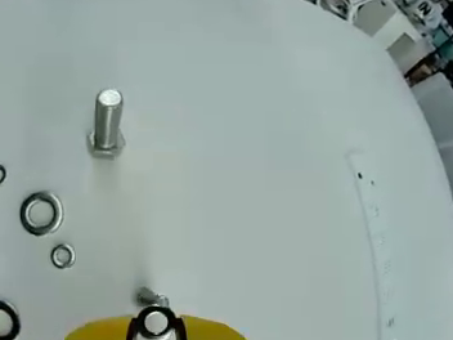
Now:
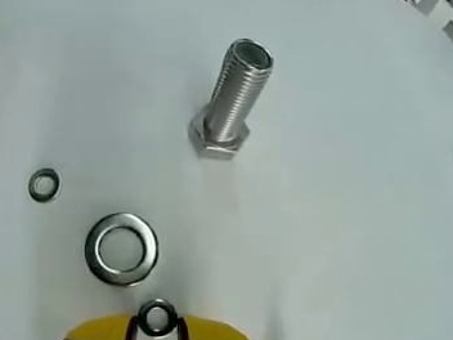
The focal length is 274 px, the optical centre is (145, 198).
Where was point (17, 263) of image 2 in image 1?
out of view
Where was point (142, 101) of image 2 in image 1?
[60, 120]
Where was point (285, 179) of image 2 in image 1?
[151, 171]
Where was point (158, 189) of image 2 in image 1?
[65, 177]
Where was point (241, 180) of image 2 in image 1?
[119, 171]
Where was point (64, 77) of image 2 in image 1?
[12, 102]
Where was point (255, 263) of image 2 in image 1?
[125, 223]
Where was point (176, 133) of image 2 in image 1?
[80, 141]
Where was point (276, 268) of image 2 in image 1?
[140, 227]
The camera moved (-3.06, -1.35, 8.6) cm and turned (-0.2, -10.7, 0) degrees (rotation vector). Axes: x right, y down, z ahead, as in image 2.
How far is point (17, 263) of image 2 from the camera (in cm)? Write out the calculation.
Match in image 1: out of view, so can't triangulate
Depth ≈ 12.7 cm
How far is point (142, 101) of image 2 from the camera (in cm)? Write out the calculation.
Match in image 1: (60, 120)
Lens distortion: too large to triangulate
Depth ≈ 15.4 cm
